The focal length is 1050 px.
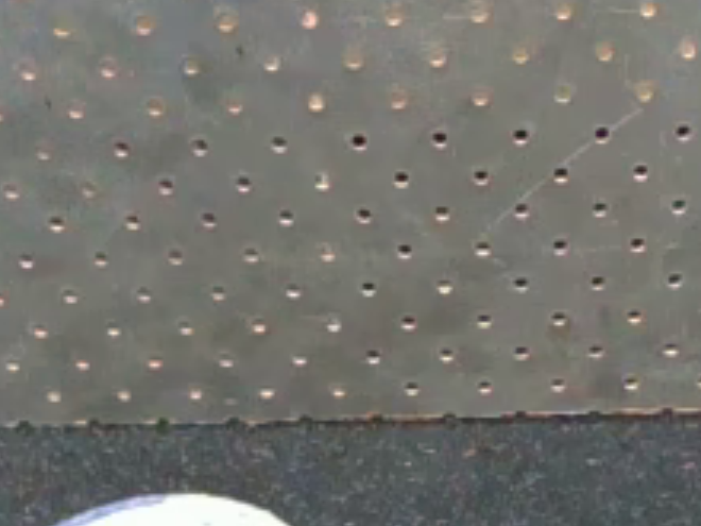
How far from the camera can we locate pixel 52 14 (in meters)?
0.33

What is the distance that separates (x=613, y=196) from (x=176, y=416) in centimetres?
17.4

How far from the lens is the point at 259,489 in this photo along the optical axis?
1.144 ft

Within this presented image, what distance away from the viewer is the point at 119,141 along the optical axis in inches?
13.67

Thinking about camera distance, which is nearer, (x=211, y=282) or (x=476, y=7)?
(x=476, y=7)

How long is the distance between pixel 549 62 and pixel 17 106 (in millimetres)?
170

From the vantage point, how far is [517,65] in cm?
32.3

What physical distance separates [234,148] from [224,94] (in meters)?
0.02

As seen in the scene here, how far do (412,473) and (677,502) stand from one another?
87 millimetres

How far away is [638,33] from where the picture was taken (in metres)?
0.32

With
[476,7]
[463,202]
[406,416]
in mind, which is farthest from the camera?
[406,416]

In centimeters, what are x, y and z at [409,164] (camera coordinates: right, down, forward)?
(2.0, -3.2, 33.9)

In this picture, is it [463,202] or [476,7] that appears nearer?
[476,7]

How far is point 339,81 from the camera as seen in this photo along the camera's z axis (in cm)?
33.1

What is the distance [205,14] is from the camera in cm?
32.9

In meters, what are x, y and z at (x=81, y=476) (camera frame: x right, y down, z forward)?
(-0.091, 0.073, 0.363)

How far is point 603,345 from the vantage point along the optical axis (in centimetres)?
35.5

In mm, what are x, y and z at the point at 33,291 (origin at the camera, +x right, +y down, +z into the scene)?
(-109, 10, 371)

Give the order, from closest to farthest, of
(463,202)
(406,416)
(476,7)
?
1. (476,7)
2. (463,202)
3. (406,416)

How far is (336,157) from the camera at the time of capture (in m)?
0.34

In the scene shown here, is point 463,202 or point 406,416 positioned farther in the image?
point 406,416

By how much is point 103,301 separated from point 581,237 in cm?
16.5

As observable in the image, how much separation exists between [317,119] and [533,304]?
9.5cm
